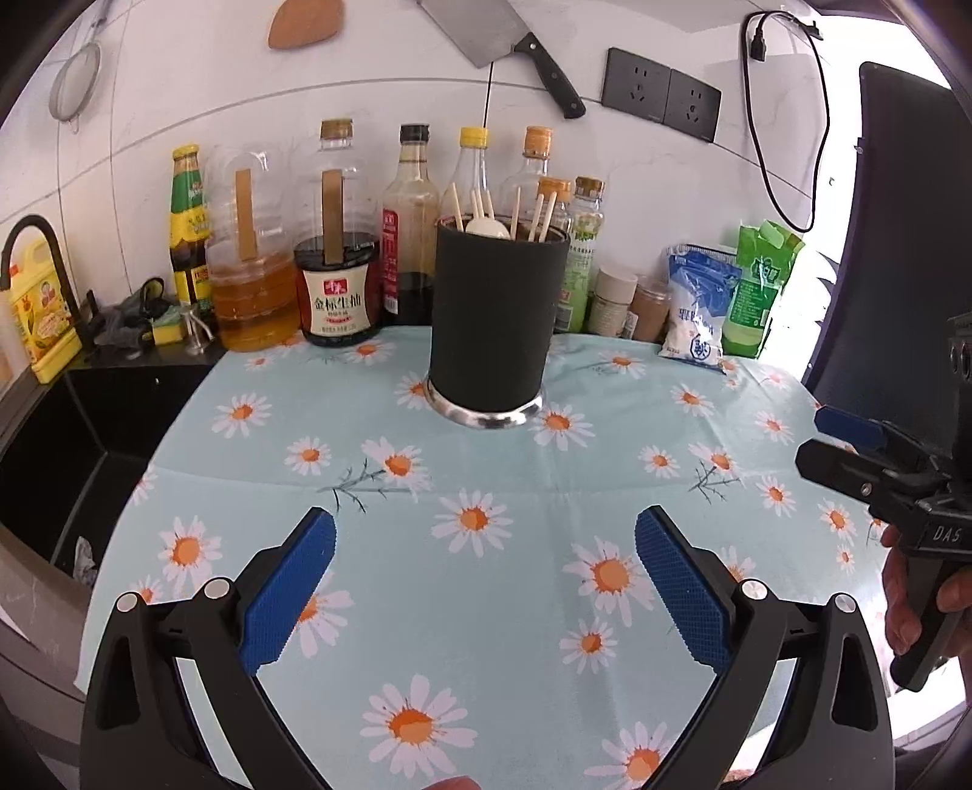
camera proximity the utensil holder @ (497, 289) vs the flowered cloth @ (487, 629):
The flowered cloth
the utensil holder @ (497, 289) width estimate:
0.100 meters
